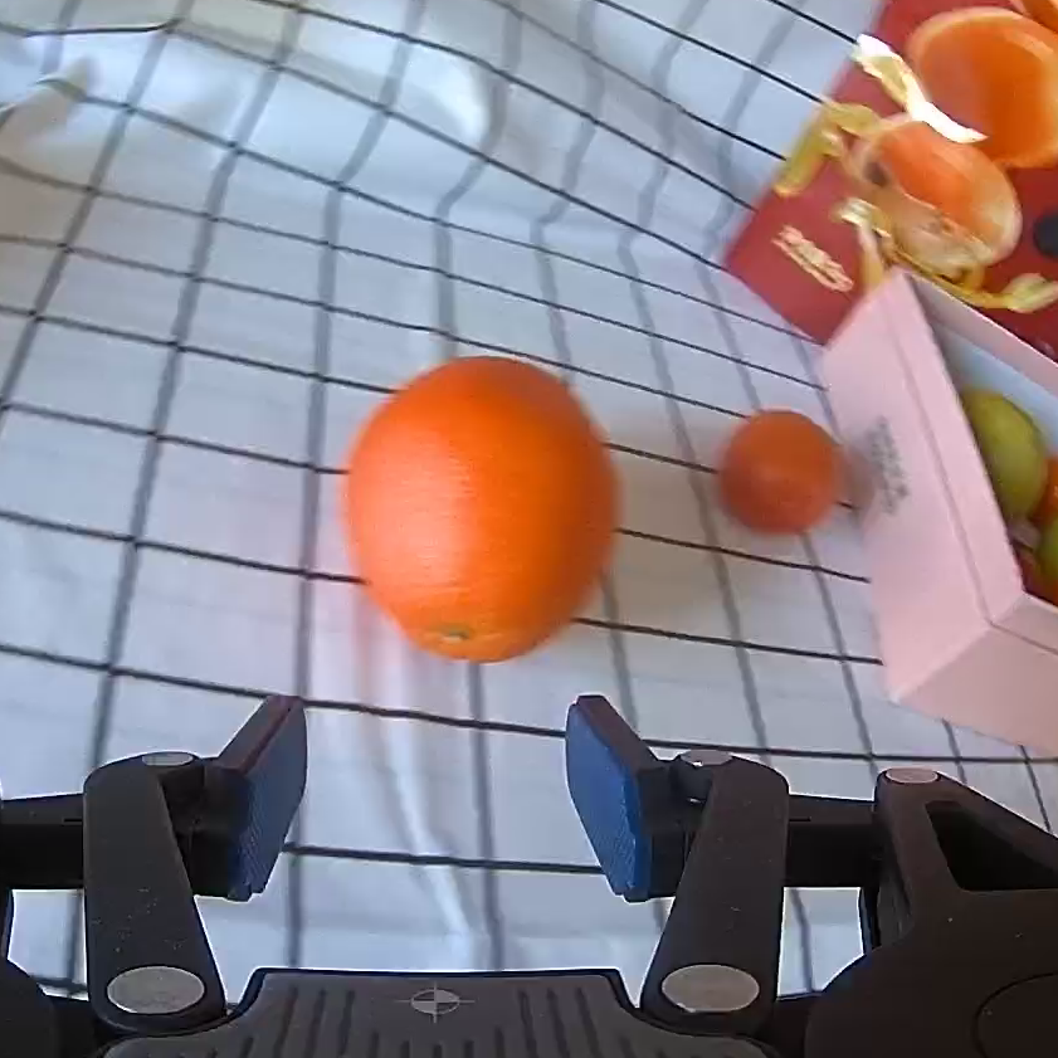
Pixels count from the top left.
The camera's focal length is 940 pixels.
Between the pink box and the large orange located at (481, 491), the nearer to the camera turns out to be the large orange.
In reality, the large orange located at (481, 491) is 6.8 centimetres wide.
